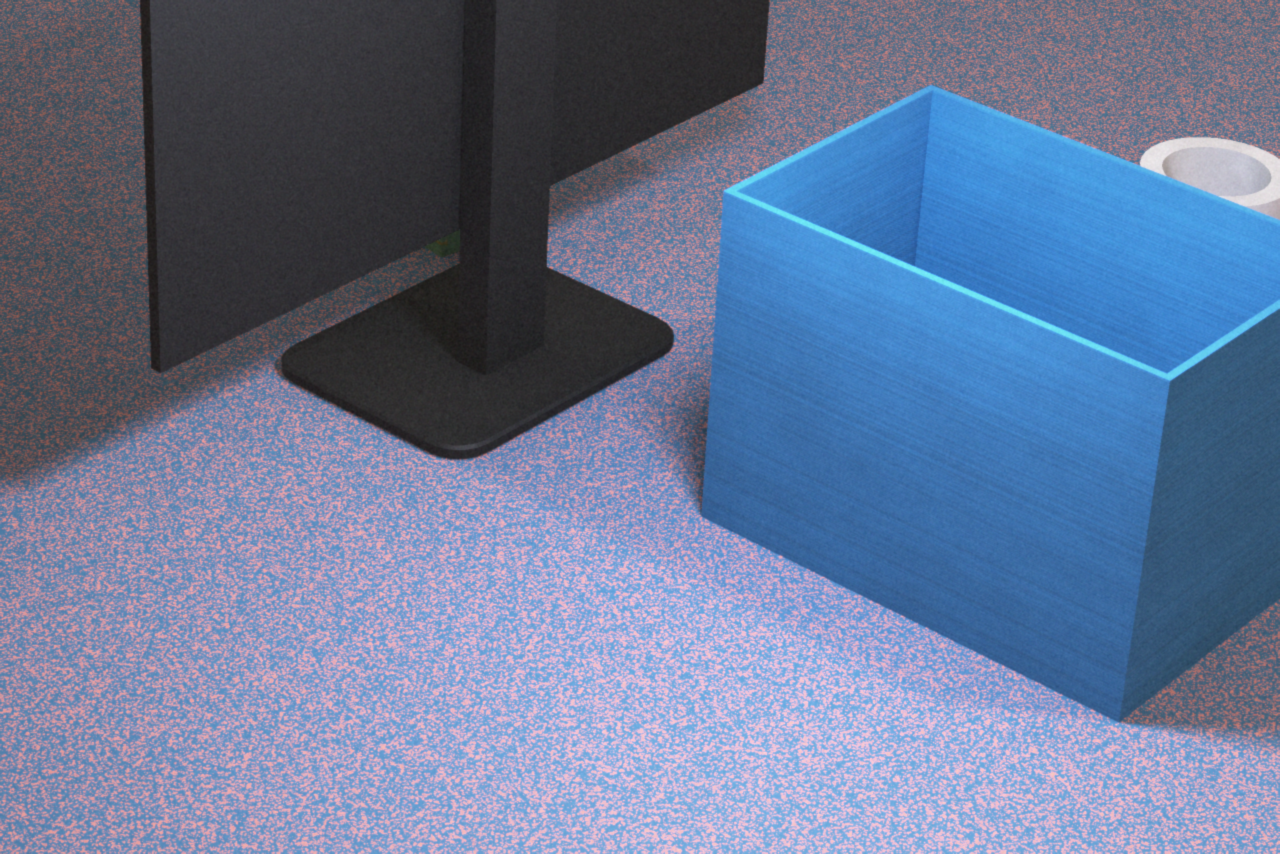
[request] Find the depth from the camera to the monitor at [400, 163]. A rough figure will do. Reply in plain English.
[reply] Its depth is about 205 cm.
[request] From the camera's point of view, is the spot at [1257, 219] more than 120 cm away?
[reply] Yes.
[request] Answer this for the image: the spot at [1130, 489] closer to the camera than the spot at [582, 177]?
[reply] Yes.
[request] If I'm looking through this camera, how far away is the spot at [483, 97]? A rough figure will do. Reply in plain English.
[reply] Close to 206 cm.
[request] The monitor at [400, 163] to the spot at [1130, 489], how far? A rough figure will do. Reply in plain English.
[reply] Roughly 51 cm in a straight line.
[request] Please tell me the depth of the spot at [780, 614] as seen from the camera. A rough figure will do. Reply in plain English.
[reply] The spot at [780, 614] sits about 196 cm away.
